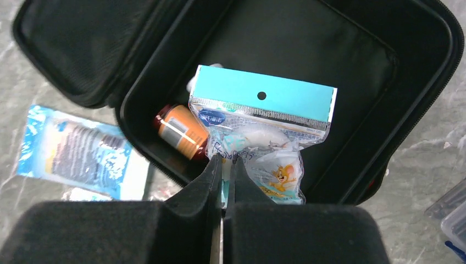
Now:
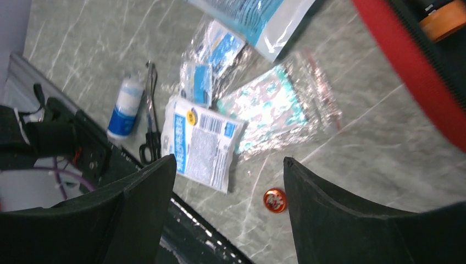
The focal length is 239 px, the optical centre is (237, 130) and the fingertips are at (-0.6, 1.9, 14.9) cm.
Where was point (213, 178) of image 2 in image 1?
out of view
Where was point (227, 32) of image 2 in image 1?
[92, 194]
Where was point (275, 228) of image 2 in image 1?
out of view
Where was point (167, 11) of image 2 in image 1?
[22, 189]
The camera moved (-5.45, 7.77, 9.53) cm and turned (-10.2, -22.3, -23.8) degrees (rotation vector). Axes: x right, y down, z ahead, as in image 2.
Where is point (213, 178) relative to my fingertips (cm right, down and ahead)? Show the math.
Same point in image 1: out of view, so can't triangulate
Depth by eye ≈ 28.1 cm
Right of the camera = (x − centre x) × depth / focal length = (213 − 237) × 28.1 / 239 = -2.8 cm
Down from the camera = (y − centre y) × depth / focal length = (178 − 130) × 28.1 / 239 = 5.6 cm
Offset = (right, down, depth) − fingertips = (-2.8, 5.6, 28.1) − (-0.6, 1.9, 14.9) = (-2.2, 3.7, 13.2) cm
Between the fingers? no
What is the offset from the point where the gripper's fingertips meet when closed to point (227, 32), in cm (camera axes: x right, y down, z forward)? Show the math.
Same point in image 1: (92, 194)
Lens distortion: small
With the camera's turn undone = (92, 194) rotated by (10.2, 22.3, 23.8) degrees = (195, 109)
Disparity in y = 109 − 32 = 77 px
Pixels from centre = 109 − 130 = -21 px
Depth = (focal length × move down − pixels from centre × move ahead) / disparity = (239 × 7.77 − (-21) × 9.53) / 77 = (1857.03 − (-200.13)) / 77 = 2057.16 / 77 = 26.7 cm
Right of the camera = (x − centre x) × depth / focal length = (227 − 237) × 26.7 / 239 = -1.1 cm
Down from the camera = (y − centre y) × depth / focal length = (32 − 130) × 26.7 / 239 = -10.9 cm
Offset = (right, down, depth) − fingertips = (-1.1, -10.9, 26.7) − (-0.6, 1.9, 14.9) = (-0.5, -12.8, 11.8) cm
Between the fingers? no
